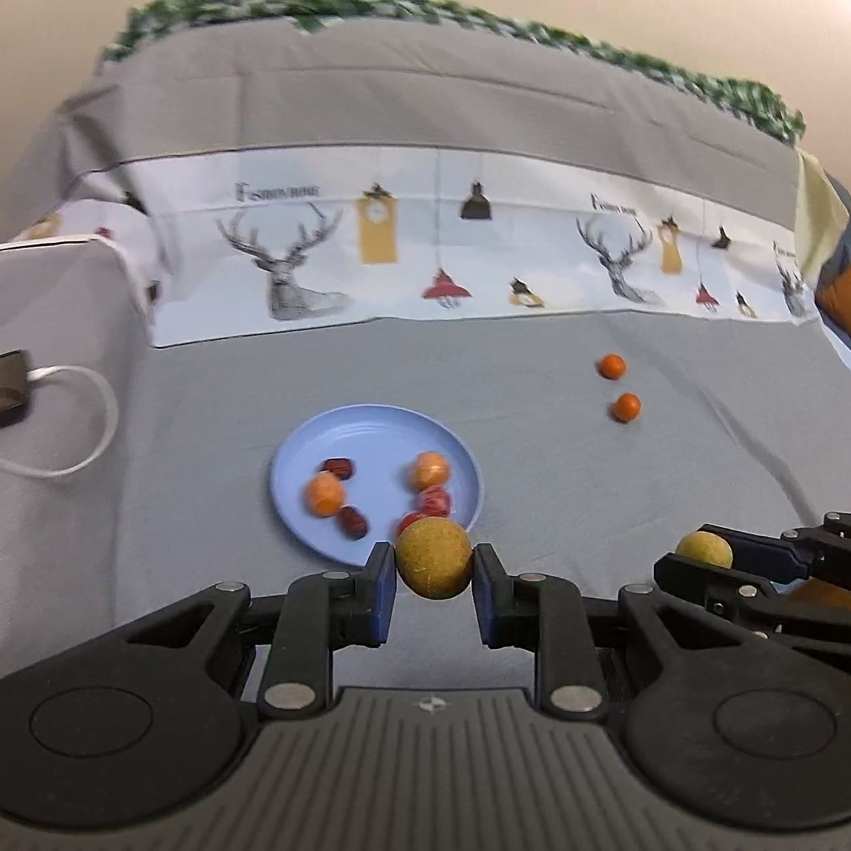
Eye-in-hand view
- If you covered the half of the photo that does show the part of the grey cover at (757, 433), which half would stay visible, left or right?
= left
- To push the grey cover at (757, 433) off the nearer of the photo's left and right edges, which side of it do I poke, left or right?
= left
